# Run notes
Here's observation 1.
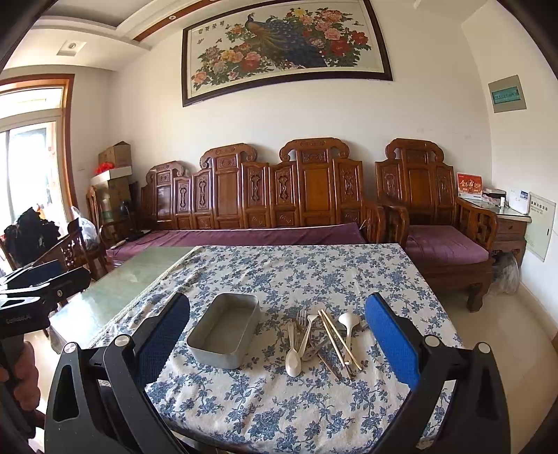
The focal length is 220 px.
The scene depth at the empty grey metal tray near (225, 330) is 0.5m.
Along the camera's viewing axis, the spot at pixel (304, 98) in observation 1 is 1.4m out.
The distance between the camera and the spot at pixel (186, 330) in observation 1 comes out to 0.5m.
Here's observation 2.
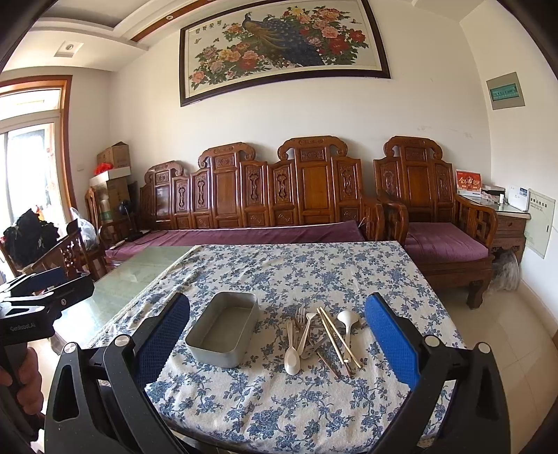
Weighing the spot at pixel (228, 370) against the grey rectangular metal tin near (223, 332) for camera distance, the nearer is the spot at pixel (228, 370).
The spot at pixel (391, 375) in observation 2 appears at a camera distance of 0.3m.
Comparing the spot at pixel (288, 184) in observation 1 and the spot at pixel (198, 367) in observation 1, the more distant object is the spot at pixel (288, 184) in observation 1.
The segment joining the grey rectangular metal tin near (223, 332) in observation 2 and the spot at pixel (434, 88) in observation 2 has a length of 2.1m.
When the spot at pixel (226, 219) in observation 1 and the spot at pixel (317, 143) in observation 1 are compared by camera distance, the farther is the spot at pixel (226, 219) in observation 1.
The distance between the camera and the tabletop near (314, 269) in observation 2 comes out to 0.7m.
